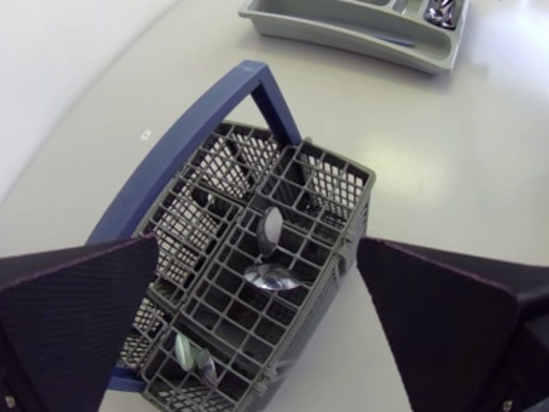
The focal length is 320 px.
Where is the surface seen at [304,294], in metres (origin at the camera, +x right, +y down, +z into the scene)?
(0.019, 0.057, 0.203)

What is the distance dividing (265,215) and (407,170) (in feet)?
0.729

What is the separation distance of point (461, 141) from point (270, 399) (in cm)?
35.2

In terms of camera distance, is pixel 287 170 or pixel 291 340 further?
pixel 287 170

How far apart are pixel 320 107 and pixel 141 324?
1.099 feet

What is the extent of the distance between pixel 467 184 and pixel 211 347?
1.000ft

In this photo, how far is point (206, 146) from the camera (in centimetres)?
27.1

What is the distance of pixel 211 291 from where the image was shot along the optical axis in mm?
212

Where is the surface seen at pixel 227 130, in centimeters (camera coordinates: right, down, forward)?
(-4.1, -6.6, 27.7)

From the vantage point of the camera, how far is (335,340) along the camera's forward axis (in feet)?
0.944

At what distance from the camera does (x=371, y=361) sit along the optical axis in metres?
0.270

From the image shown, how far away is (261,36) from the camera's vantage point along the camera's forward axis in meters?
0.515

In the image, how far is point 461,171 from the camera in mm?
326

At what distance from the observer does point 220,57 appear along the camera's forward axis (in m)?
0.513

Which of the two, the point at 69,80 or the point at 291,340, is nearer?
the point at 291,340

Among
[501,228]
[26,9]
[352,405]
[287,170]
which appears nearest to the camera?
[287,170]

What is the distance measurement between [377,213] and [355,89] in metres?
0.185

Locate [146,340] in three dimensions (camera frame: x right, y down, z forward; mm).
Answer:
(-89, 98, 205)

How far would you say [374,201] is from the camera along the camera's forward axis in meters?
0.339

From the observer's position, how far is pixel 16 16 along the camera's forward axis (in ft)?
1.245

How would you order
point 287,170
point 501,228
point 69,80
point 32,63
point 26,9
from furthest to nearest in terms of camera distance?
point 69,80, point 32,63, point 26,9, point 501,228, point 287,170

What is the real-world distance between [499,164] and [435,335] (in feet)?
1.134
